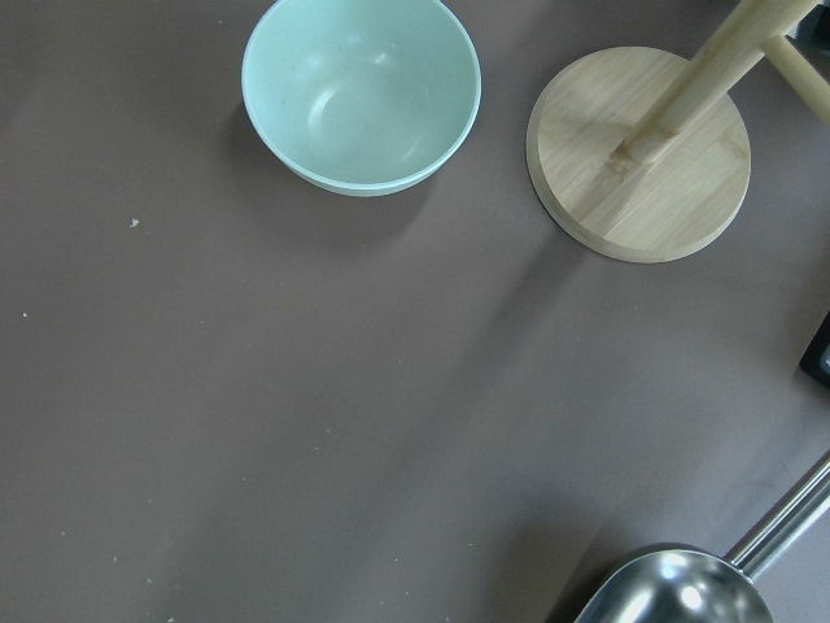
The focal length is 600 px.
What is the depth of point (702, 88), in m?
0.31
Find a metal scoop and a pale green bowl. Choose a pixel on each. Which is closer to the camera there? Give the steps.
Metal scoop: at (675, 592), depth ≈ 32.8 cm
Pale green bowl: at (362, 92), depth ≈ 38.7 cm
Comparison: 32.8 < 38.7
Answer: metal scoop
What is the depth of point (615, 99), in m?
0.40
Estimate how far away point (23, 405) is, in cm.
34.3
